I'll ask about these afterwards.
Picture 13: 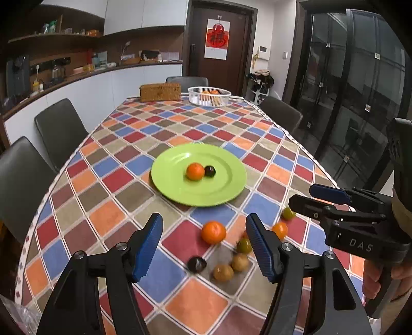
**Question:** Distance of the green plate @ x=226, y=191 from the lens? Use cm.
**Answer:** 32.6 cm.

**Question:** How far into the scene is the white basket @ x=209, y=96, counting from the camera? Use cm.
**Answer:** 76.7 cm.

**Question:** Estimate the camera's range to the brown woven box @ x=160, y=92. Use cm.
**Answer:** 83.2 cm.

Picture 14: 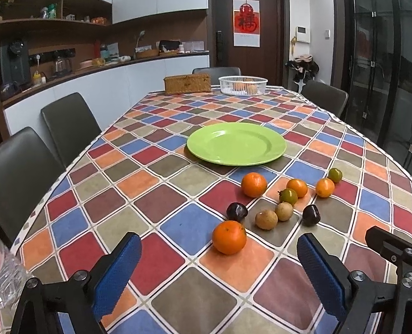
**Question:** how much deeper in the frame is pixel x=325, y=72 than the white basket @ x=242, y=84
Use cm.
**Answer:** 83.2 cm.

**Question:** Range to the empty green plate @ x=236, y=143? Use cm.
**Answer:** 45.3 cm.

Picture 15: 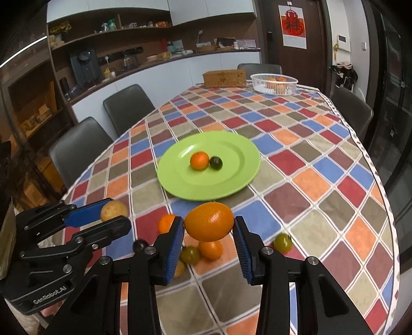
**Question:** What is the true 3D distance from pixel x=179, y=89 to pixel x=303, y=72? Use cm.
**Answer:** 172.3 cm.

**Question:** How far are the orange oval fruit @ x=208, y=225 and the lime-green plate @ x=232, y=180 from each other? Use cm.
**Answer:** 18.6 cm.

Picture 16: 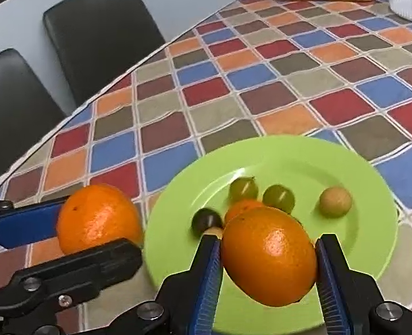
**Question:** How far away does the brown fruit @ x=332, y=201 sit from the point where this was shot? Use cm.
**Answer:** 28.5 cm.

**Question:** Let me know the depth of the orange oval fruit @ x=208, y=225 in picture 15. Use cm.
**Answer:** 10.7 cm.

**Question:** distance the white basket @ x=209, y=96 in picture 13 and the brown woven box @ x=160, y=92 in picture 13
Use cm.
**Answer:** 30.8 cm.

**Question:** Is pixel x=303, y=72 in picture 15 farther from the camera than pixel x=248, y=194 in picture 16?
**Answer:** Yes.

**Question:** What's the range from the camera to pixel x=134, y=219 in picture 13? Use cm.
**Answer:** 26.7 cm.

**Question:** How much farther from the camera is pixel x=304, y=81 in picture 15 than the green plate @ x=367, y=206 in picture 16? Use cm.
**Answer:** 136.4 cm.

